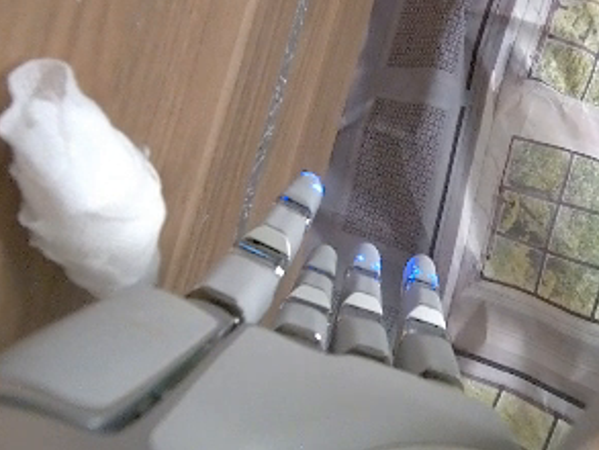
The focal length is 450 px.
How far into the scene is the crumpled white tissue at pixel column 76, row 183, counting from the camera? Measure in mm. 135 mm
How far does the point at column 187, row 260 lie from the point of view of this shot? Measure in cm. 26.8 cm
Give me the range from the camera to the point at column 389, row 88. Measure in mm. 563 mm
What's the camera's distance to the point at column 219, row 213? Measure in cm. 29.6 cm
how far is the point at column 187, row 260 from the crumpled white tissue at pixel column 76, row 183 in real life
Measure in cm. 13.6 cm
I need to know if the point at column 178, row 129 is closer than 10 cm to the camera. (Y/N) N
